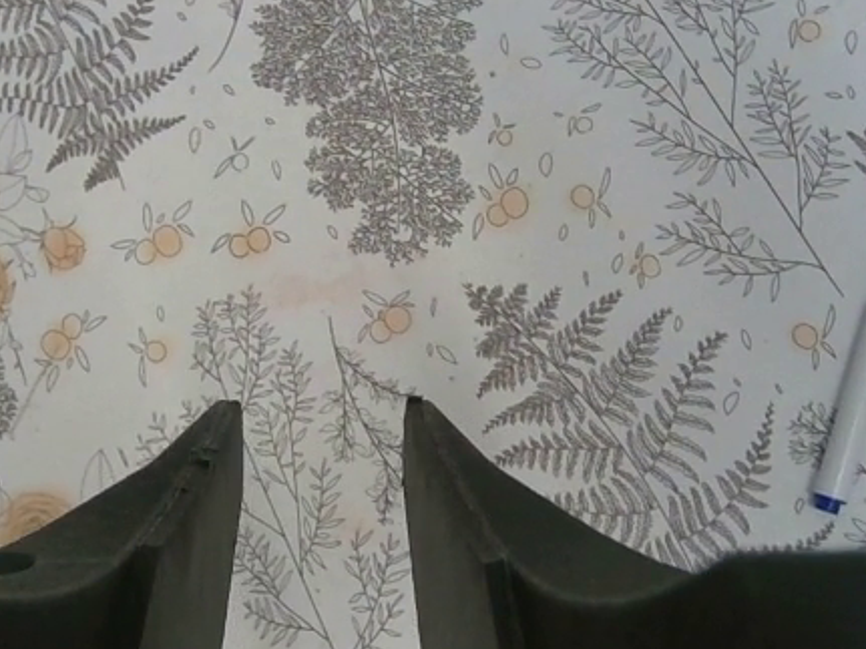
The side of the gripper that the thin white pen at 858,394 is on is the right.
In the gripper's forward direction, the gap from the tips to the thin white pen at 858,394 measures 6.8 cm.
